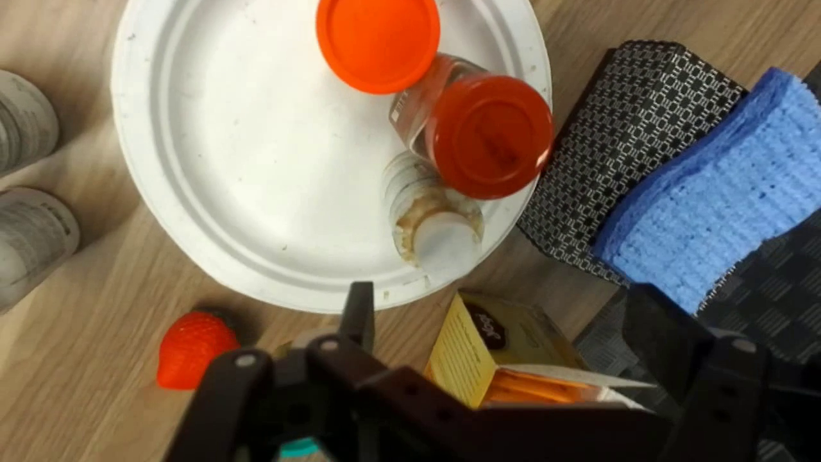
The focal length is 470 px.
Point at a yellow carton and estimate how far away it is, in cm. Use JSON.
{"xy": [505, 360], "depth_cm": 24.9}
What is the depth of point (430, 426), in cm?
8.2
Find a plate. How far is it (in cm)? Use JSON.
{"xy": [260, 146], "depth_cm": 25.5}
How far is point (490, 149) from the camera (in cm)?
16.2
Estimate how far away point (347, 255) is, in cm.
28.7
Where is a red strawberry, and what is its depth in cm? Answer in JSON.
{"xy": [197, 339], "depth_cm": 26.0}
